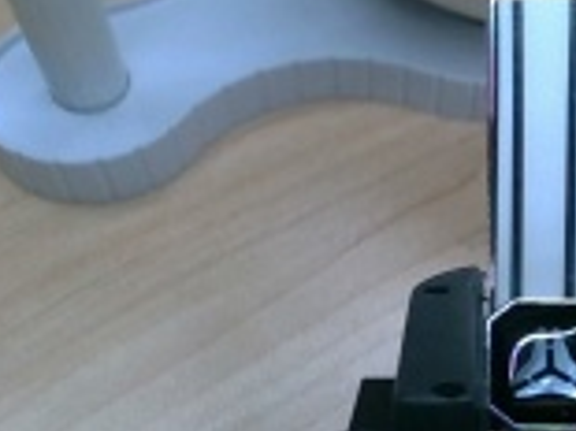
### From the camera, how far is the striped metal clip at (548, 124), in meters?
Around 0.103 m.

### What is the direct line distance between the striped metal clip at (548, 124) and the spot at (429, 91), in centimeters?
About 13.4 cm, straight-line.

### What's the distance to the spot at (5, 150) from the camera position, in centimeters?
The depth is 22.3 cm.

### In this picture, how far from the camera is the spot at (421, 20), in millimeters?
I'd estimate 243 mm.

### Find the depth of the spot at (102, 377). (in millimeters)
I'd estimate 199 mm.

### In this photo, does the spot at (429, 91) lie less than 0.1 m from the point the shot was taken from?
no

